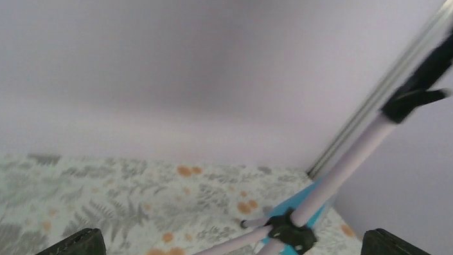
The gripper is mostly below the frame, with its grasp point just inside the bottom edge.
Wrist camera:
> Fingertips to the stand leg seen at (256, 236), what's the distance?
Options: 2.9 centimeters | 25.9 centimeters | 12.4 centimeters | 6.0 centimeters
25.9 centimeters
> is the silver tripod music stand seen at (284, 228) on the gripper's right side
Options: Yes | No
Yes
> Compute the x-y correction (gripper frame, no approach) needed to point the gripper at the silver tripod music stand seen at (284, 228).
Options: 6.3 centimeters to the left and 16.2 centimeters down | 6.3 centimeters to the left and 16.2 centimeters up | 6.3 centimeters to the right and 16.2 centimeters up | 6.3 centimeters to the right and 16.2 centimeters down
6.3 centimeters to the right and 16.2 centimeters down
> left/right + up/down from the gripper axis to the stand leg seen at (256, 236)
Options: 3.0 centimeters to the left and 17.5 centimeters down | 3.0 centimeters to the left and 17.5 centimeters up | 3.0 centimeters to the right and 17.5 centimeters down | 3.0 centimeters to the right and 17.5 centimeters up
3.0 centimeters to the right and 17.5 centimeters down
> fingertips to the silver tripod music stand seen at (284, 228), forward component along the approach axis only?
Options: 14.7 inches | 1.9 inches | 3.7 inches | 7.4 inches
7.4 inches
